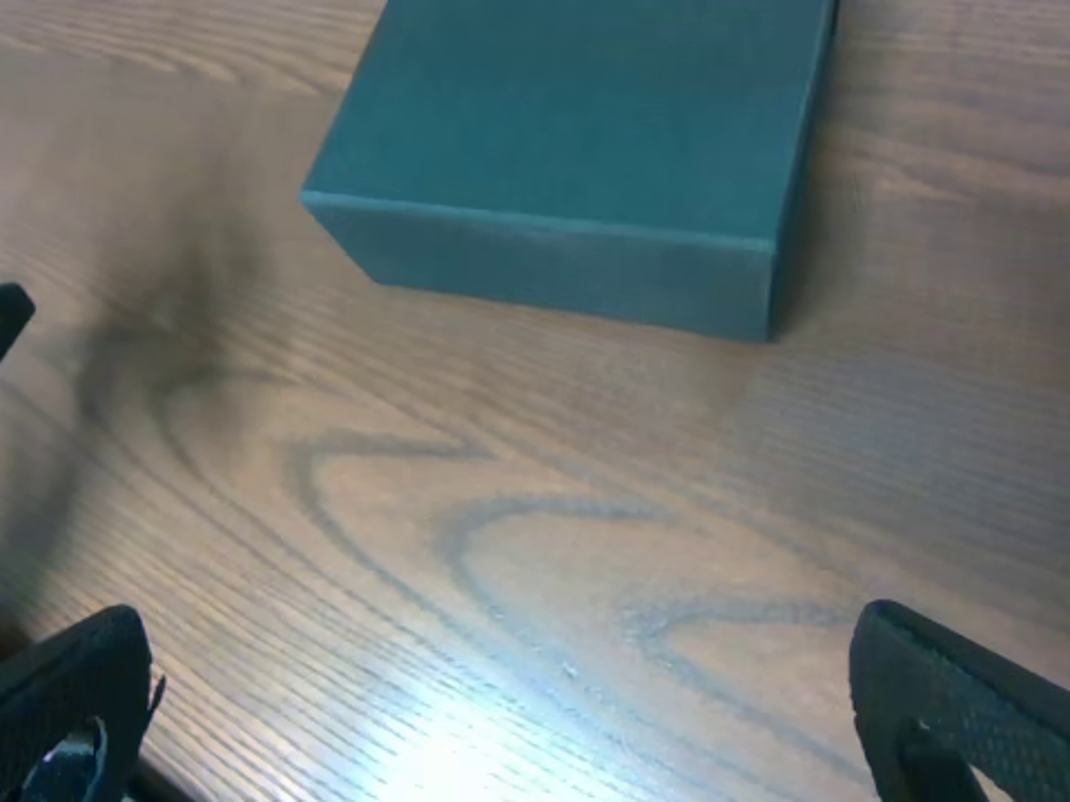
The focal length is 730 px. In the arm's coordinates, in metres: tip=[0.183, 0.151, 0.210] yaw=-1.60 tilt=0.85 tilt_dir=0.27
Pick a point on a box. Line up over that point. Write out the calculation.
Box: pixel (556, 168)
Spot straight below the gripper: (664, 678)
Gap right in the image ≈ -0.017 m
Gap up in the image ≈ 0.186 m
Image right, in the arm's axes = (cos(yaw), sin(yaw)) = (cos(-1.60), sin(-1.60)) = (-0.029, -1.000)
Image up, in the arm's axes = (-sin(yaw), cos(yaw)) = (1.000, -0.029)
Move = gap right * image right + gap up * image up = -0.017 * (-0.029, -1.000) + 0.186 * (1.000, -0.029) = (0.186, 0.012) m
Target = tip + move = (0.183, 0.151) + (0.186, 0.012) = (0.369, 0.163) m
Distance to move = sqrt(0.186^2 + 0.012^2) = 0.186 m
Lined up already (within 0.02 m)? 0.186 >= 0.02, so no
